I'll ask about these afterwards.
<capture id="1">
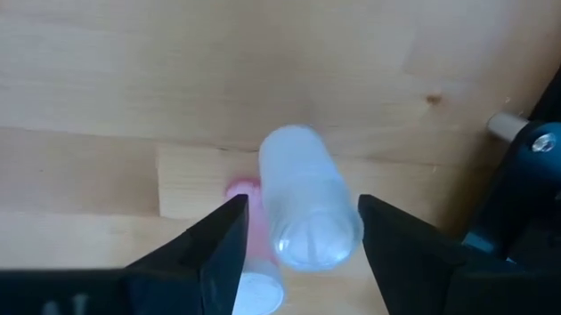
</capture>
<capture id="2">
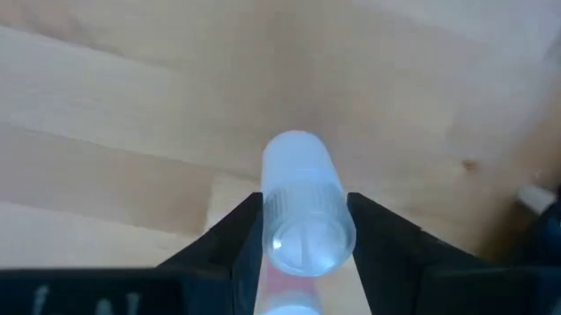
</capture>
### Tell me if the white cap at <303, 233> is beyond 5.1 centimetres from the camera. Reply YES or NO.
YES

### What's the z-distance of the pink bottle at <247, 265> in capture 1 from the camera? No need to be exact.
10 centimetres

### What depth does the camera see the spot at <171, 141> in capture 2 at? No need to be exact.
15 centimetres

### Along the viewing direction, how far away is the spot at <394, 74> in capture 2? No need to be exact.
14 centimetres

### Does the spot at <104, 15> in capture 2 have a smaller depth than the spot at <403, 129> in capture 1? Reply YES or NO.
YES

